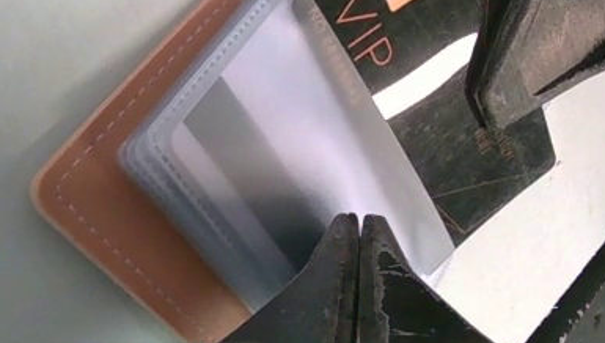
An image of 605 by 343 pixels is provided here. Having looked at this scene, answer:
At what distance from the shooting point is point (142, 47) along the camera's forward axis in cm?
13.0

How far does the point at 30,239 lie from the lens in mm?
118

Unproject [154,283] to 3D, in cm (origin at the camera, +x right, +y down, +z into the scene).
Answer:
(-2.7, 2.1, 12.9)

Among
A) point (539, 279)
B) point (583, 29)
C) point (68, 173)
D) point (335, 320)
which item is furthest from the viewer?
point (539, 279)

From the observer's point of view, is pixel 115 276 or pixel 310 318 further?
pixel 115 276

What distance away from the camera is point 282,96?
142mm

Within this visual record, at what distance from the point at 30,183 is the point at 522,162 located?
126 millimetres

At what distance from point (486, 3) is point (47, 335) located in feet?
0.411

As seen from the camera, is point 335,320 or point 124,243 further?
point 124,243

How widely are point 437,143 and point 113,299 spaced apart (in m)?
0.086

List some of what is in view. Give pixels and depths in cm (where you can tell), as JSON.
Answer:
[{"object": "black card", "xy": [434, 46], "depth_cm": 16.3}, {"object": "open card holder", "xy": [90, 202], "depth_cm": 12.3}, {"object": "clear sleeve", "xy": [277, 148]}]

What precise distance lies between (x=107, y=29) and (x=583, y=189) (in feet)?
0.745

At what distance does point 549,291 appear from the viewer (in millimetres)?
265

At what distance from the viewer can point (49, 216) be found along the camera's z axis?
0.385ft

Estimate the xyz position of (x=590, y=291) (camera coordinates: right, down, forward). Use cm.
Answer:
(12.9, 5.4, 29.2)

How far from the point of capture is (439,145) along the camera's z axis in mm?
170

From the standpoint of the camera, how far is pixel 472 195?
180mm

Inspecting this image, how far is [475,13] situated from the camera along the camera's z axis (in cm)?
16.9
